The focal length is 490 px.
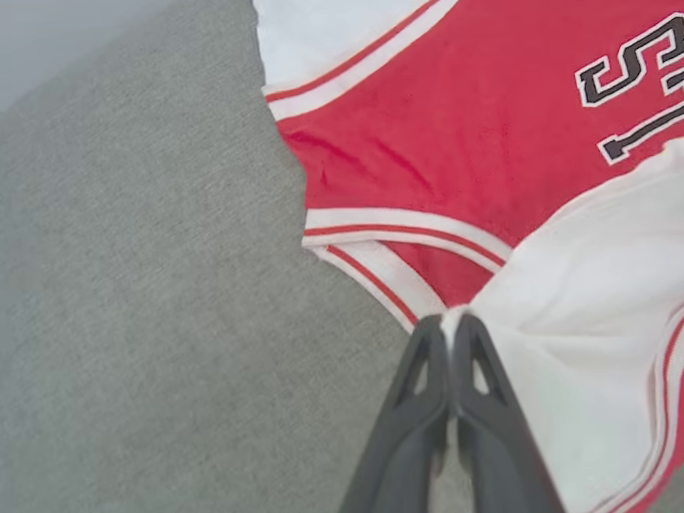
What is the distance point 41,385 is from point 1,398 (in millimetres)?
30

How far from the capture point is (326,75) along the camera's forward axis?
29.8 cm

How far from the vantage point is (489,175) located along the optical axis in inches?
9.70

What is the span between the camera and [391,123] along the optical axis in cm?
27.5

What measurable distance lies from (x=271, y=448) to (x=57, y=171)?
0.787ft

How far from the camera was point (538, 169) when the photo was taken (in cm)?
23.8

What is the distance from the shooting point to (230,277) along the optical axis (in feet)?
0.95

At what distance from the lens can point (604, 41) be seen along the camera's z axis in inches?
9.75

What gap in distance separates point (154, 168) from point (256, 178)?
7.3 centimetres

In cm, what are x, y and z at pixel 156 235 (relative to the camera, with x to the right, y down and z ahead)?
(-10.5, -1.2, 31.6)

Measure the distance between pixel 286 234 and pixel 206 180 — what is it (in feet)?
0.22

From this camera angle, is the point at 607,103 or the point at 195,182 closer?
the point at 607,103

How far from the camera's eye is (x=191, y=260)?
0.990 feet

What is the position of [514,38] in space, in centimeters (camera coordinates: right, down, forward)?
(9.7, -12.6, 26.6)

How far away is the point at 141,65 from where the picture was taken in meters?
0.38

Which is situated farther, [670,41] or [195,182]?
[195,182]

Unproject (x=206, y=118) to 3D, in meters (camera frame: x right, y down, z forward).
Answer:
(-0.083, -0.086, 0.333)

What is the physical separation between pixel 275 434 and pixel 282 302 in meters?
0.07

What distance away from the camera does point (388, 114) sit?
27.8cm

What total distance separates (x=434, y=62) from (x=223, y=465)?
0.791 feet
